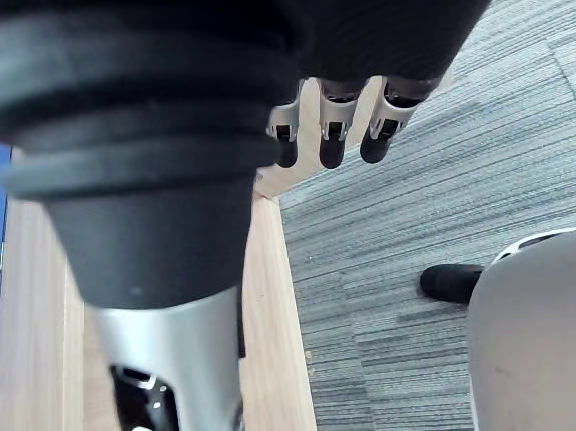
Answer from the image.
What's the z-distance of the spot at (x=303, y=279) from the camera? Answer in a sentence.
The spot at (x=303, y=279) is at a depth of 0.66 metres.
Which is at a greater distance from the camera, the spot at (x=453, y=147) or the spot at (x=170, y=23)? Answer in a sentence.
Comparing the spot at (x=453, y=147) with the spot at (x=170, y=23), the object at greater depth is the spot at (x=453, y=147).
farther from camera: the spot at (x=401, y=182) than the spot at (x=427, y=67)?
yep
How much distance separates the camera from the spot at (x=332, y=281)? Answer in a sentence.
The depth of the spot at (x=332, y=281) is 0.63 metres.
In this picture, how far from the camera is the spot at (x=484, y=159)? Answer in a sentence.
The spot at (x=484, y=159) lies at roughly 0.56 metres from the camera.
